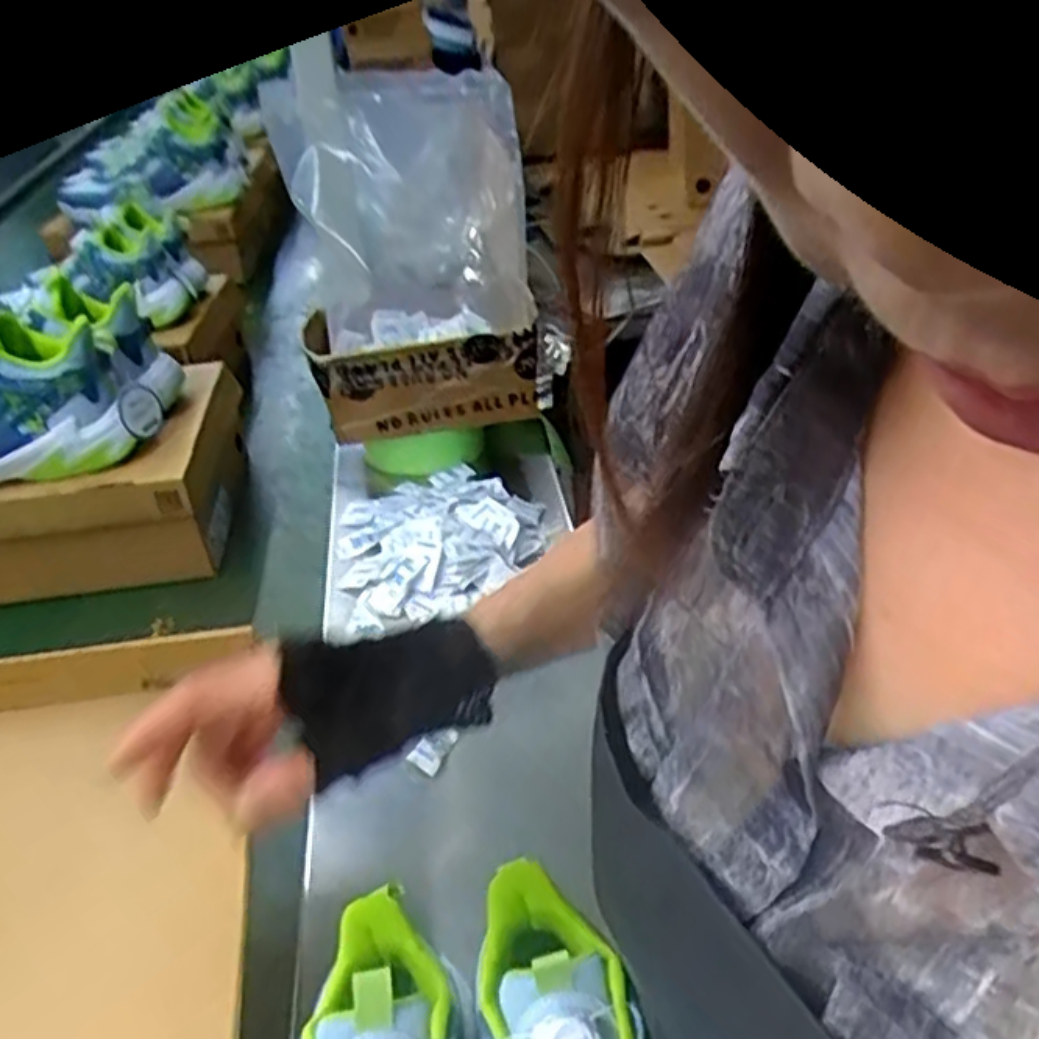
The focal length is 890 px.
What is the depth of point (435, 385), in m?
0.91
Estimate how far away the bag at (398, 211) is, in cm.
93.1
